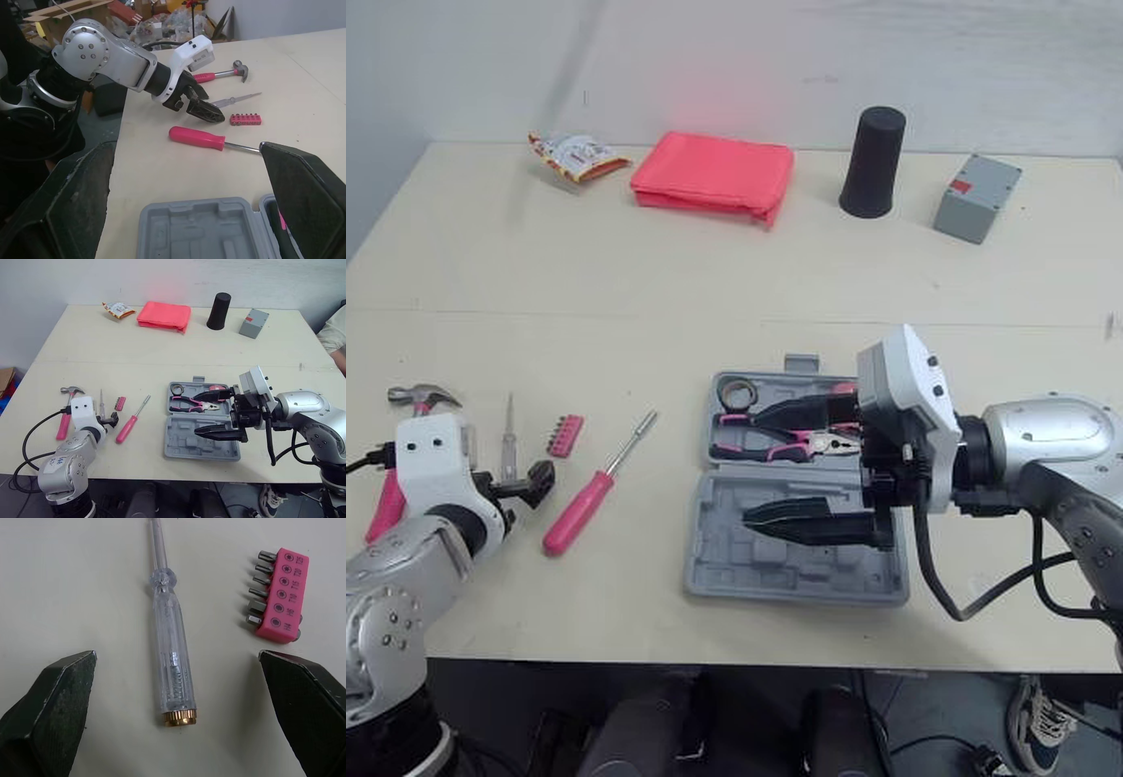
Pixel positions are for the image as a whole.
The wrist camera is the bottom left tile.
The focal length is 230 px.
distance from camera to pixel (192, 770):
0.096 meters
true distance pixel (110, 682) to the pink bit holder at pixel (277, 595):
0.090 meters
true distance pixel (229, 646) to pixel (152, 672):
0.040 meters
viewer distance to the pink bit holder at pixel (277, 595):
0.113 meters
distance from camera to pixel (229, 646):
0.117 meters
